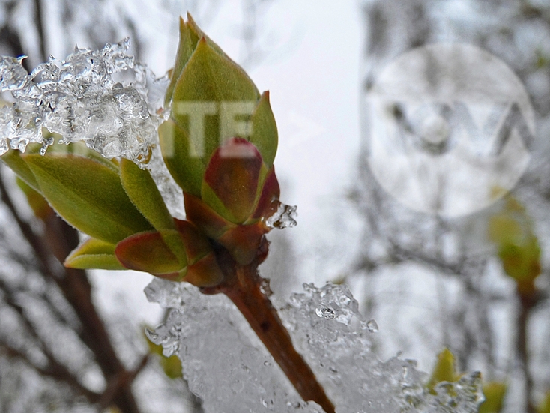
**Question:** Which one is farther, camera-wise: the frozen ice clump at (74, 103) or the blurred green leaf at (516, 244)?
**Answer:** The blurred green leaf.

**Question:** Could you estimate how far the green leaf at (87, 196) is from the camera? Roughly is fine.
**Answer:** Around 52 mm.

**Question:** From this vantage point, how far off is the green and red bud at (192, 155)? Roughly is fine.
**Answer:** Around 52 mm.

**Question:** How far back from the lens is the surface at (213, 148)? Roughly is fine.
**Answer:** Around 51 mm.

